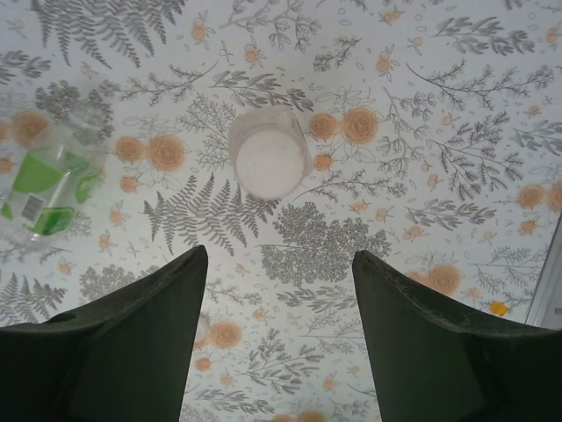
- Does the barcode label lie on the left-hand or right-hand side of the gripper?
= left
- In the direction the gripper is pointing, how far off is the bottle at (63, 162) in cm?
= 16.6
- How far is it, along the gripper's heading, from the fingertips to the barcode label in cm?
= 13.7
- Which side of the fingers is the bottle at (63, 162) on, and how far over in cm? Positive means right.
= -21.1
